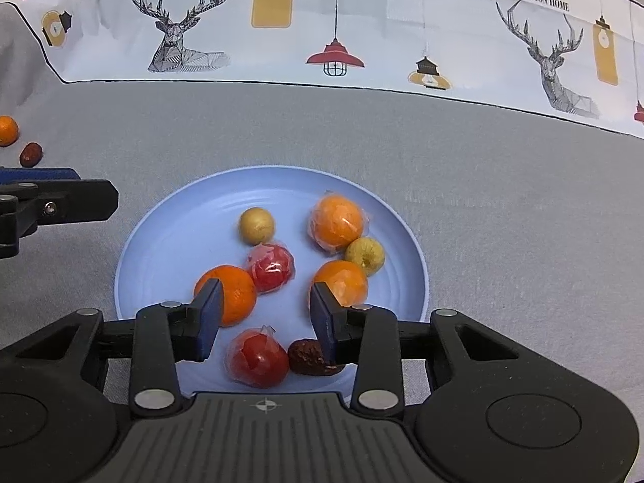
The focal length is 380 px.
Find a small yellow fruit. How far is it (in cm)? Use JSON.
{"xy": [365, 253], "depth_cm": 24.4}
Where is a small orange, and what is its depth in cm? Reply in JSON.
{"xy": [238, 285], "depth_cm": 22.1}
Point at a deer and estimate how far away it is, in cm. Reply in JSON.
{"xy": [170, 55], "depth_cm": 54.6}
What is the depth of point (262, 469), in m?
0.04
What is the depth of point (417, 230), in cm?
28.9
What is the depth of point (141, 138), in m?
0.40
